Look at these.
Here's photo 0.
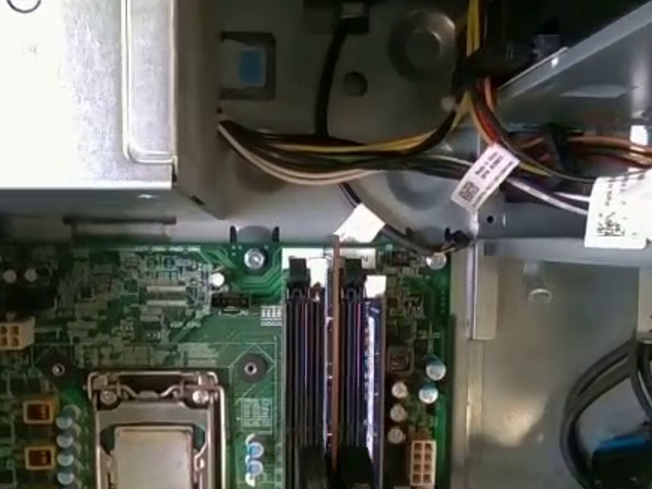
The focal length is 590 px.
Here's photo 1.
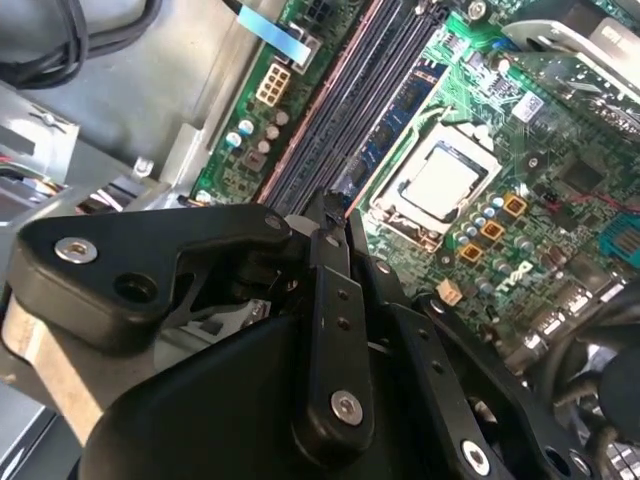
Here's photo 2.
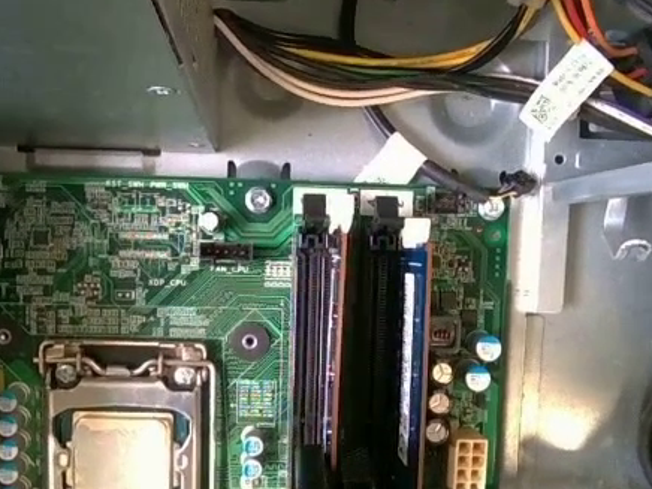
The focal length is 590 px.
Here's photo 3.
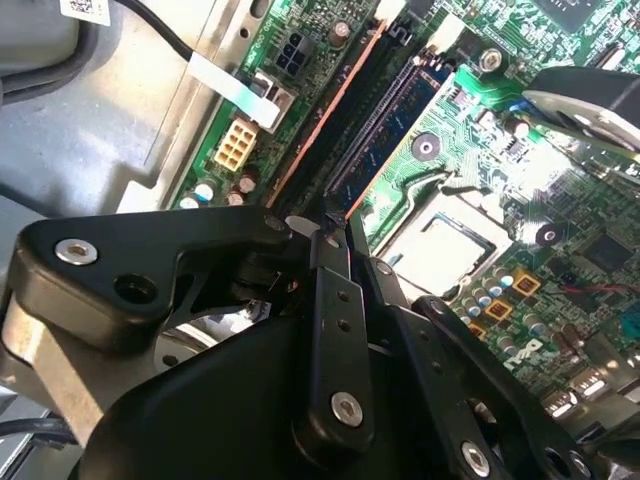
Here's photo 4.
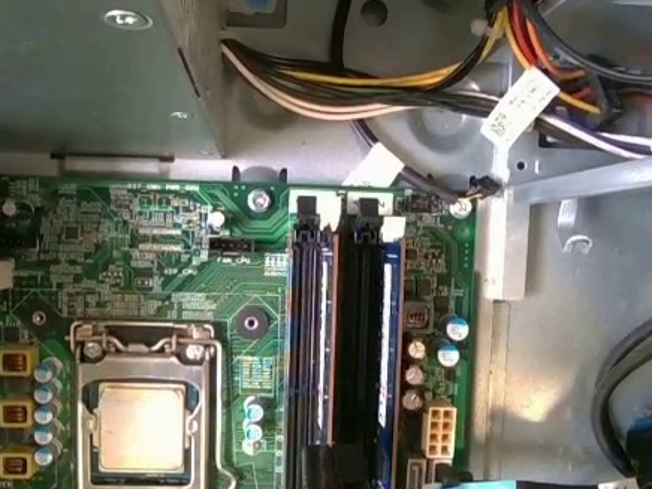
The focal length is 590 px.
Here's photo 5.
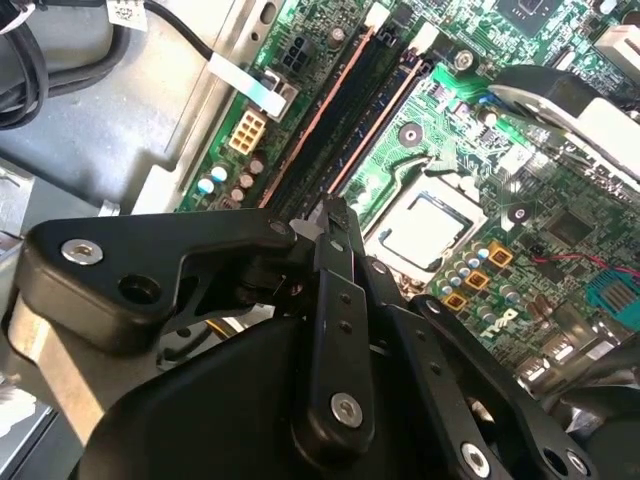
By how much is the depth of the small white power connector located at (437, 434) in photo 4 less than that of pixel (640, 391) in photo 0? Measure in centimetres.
3.3cm
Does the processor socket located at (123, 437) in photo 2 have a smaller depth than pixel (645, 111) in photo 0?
yes
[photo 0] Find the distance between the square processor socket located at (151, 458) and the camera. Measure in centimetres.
roughly 22.1cm
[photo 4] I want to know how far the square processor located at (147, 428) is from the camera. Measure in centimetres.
roughly 20.0cm
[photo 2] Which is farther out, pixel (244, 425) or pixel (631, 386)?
pixel (631, 386)
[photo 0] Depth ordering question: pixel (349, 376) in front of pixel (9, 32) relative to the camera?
no
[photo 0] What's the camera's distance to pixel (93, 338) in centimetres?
roughly 22.3cm
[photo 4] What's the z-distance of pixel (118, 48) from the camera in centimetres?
roughly 9.1cm
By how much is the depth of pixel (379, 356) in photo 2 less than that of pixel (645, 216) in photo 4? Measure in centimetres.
7.7cm
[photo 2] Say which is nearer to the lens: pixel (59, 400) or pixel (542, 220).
pixel (59, 400)
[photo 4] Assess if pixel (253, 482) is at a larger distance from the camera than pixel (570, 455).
no
